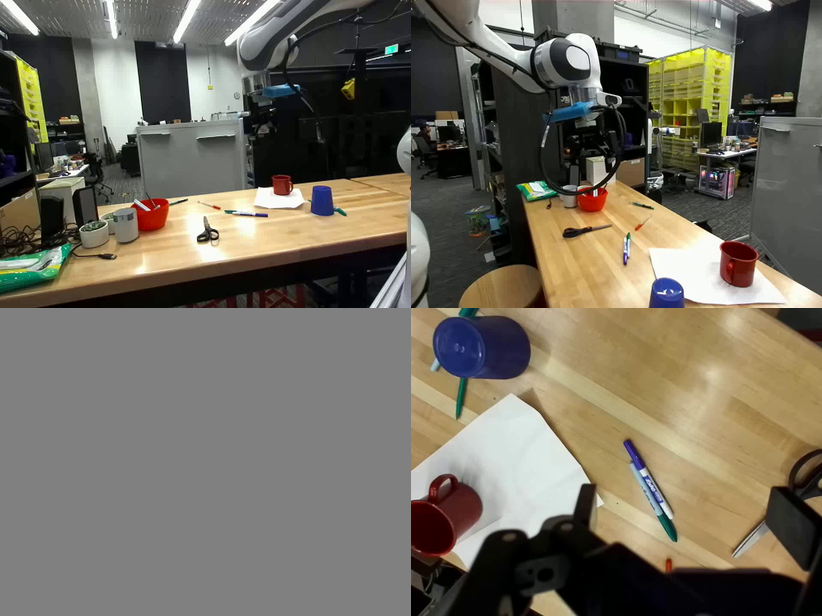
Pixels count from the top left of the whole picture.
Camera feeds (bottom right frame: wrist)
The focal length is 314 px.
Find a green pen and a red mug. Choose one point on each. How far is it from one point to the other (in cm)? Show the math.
Green pen: pixel (460, 399), depth ~ 45.2 cm
Red mug: pixel (462, 505), depth ~ 47.1 cm
Gap in the image plane ~ 15.6 cm
Depth gap = 47.1 - 45.2 = 1.9 cm
Total distance = sqrt(gap in the image plane**2 + depth gap**2) = sqrt(15.6**2 + 1.9**2) = 15.7 cm
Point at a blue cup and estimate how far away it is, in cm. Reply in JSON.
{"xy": [501, 348], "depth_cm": 36.1}
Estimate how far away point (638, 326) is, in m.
0.394
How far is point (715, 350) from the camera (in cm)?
39.2
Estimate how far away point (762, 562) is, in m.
0.478
